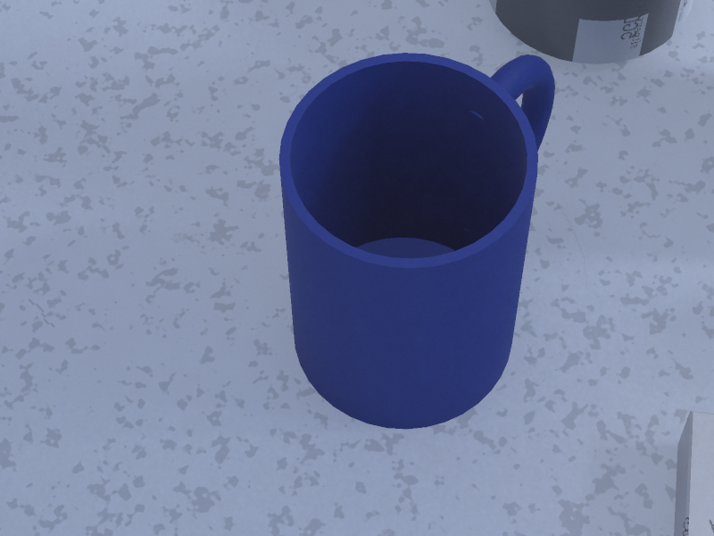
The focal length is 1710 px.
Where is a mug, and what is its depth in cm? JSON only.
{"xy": [410, 196], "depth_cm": 55.3}
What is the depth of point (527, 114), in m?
0.542
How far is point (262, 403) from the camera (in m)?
0.549
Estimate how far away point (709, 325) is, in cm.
56.2
